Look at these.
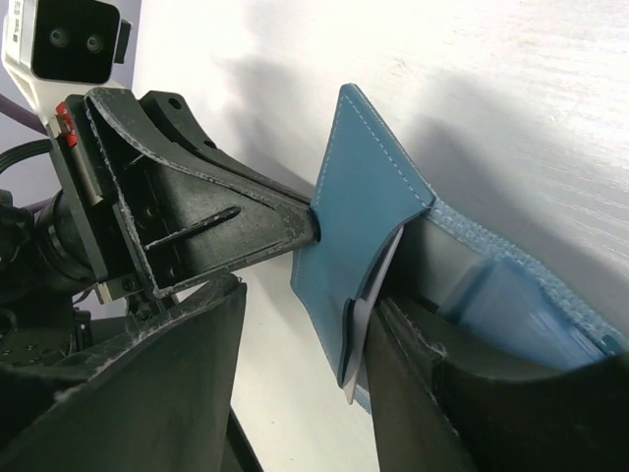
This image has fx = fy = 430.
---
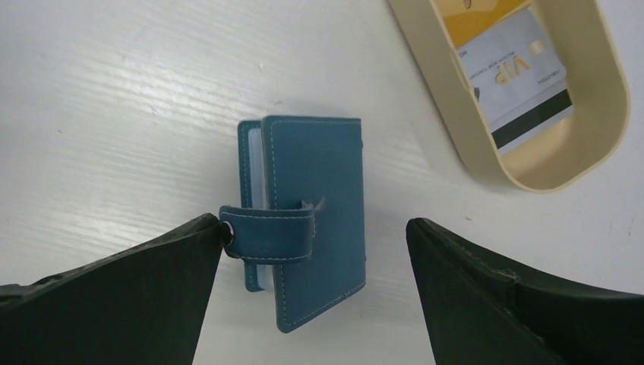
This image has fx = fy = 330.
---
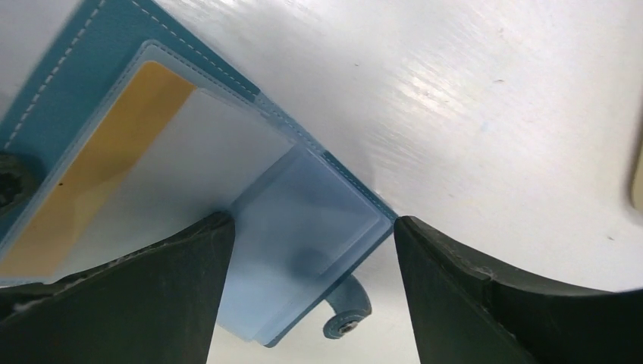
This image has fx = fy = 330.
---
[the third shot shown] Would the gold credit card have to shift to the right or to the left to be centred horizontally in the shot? Right.
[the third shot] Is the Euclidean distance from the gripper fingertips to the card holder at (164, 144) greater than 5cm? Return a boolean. True
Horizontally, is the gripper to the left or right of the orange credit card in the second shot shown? Left.
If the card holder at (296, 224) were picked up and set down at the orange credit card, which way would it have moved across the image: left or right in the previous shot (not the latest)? Right.
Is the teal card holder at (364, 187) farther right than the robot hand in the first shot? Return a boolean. True
